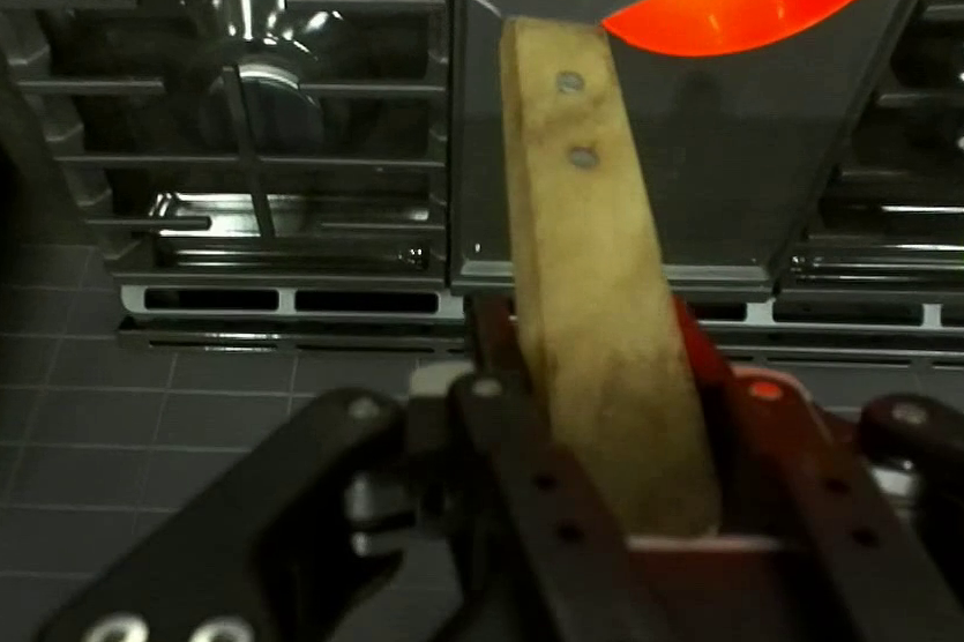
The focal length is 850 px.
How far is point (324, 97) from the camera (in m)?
0.489
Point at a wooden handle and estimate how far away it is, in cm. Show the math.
Position in the image: (598, 334)
Endpoints: (516, 299), (661, 262)
Apparent size = sqrt((661 - 516)^2 + (299 - 262)^2) = 150 px
Real size: about 2.8 cm
Depth = focal length * real size / apparent size = 850 * 2.8 / 150 = 15.9 cm
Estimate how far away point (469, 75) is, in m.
0.473
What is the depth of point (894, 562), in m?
0.085
